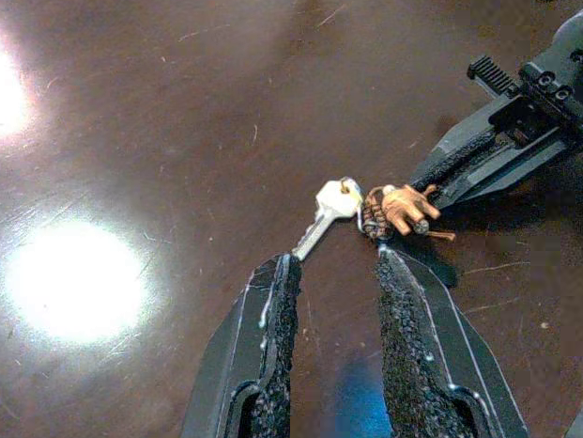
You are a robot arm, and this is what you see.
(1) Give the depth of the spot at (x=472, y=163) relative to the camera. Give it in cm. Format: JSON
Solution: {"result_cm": 17.1}
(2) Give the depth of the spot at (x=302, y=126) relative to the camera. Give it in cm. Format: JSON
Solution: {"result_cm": 20.7}
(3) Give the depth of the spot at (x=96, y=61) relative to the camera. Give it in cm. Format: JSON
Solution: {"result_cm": 21.9}
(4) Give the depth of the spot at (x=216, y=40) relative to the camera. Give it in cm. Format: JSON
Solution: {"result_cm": 23.5}
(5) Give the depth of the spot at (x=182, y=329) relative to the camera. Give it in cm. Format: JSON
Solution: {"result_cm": 15.4}
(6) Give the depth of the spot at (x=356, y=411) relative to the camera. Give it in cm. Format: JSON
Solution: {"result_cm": 14.5}
